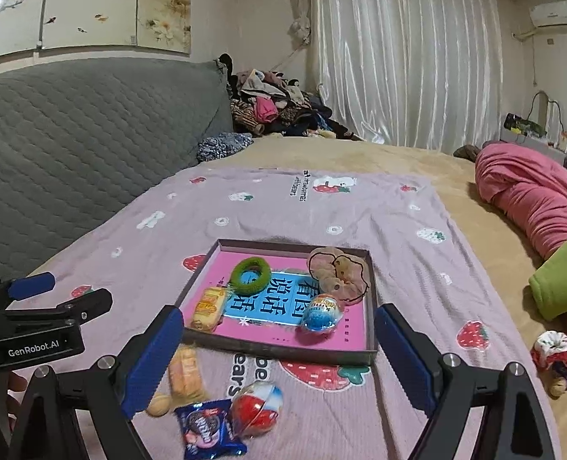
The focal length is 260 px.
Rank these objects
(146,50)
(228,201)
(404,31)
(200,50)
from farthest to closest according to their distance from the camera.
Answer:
(404,31)
(200,50)
(146,50)
(228,201)

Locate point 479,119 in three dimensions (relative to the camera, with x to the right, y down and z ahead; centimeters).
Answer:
(218.6, -124.3, 207.1)

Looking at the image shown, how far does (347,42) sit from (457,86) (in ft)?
4.092

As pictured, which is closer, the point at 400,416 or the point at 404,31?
the point at 400,416

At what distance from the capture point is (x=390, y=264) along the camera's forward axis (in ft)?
1.551

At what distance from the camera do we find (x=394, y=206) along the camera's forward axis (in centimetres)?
67.9

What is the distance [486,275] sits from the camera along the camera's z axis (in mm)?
419

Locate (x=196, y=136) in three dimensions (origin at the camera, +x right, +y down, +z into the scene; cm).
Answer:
(-46.4, -50.7, 127.5)

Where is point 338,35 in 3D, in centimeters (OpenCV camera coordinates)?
(52.7, -186.3, 191.2)

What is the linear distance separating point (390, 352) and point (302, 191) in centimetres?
70.2

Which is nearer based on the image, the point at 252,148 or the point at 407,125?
the point at 252,148

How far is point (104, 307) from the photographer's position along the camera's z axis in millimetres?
156

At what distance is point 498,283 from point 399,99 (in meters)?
2.340

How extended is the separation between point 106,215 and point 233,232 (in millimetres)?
504

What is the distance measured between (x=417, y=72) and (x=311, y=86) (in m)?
1.118

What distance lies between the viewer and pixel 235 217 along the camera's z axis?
63.8 centimetres

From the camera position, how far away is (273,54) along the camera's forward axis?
2.244 m

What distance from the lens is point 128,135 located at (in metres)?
0.814

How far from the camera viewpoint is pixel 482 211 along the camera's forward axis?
2.207 ft

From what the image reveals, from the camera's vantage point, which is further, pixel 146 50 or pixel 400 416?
pixel 146 50

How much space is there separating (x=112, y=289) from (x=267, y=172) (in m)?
0.667

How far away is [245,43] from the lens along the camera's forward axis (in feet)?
7.280

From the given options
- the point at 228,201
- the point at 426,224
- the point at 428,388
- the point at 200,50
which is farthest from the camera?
the point at 200,50
